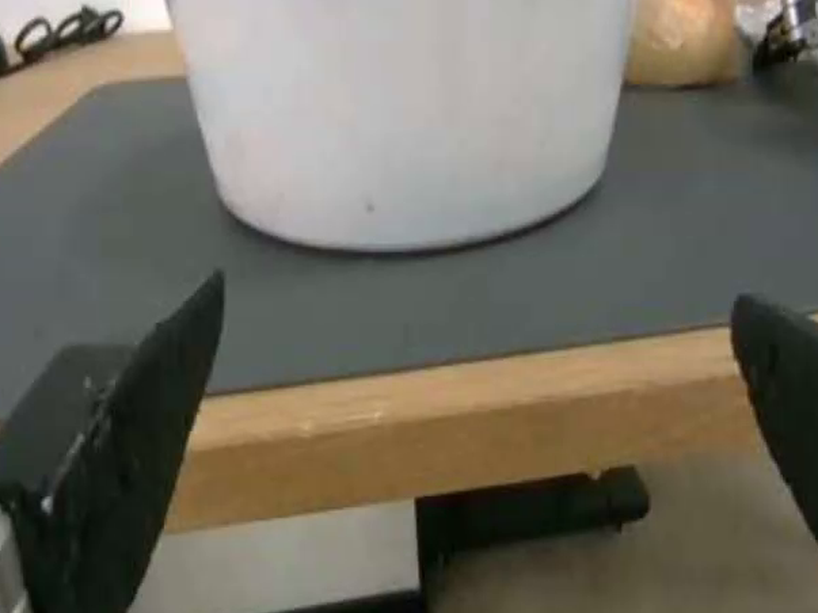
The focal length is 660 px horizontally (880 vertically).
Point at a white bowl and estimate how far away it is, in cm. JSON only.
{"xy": [404, 63], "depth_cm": 23.8}
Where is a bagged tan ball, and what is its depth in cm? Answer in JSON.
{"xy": [684, 42], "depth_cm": 42.0}
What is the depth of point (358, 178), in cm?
26.1
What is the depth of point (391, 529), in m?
1.073
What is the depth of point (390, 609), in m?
1.113
